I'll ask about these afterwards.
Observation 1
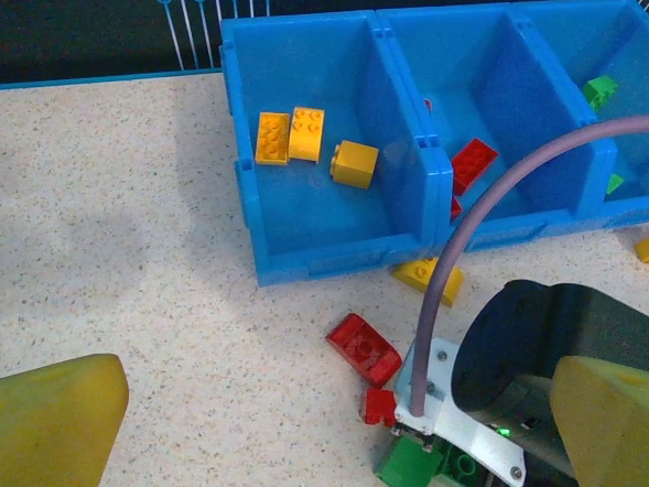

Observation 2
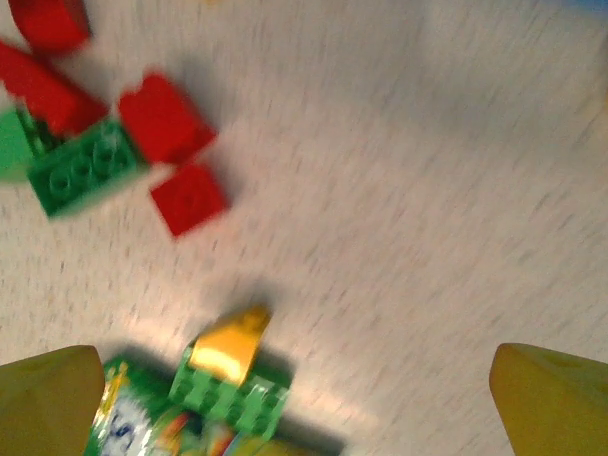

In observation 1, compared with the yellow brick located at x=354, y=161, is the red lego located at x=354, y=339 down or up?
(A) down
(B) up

(A) down

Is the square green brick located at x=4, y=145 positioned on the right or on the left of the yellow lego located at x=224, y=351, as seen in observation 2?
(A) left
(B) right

(A) left

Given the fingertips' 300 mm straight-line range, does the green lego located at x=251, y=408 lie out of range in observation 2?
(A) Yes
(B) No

(B) No

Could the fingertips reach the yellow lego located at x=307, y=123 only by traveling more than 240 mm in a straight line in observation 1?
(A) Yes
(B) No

(A) Yes

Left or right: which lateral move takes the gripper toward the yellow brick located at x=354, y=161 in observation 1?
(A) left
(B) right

(B) right

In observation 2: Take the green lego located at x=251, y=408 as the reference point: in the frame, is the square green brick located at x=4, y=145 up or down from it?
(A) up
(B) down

(A) up

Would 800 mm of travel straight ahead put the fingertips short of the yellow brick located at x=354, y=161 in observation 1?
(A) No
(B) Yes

(A) No

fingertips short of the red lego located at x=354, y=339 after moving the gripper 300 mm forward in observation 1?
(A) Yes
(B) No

(B) No

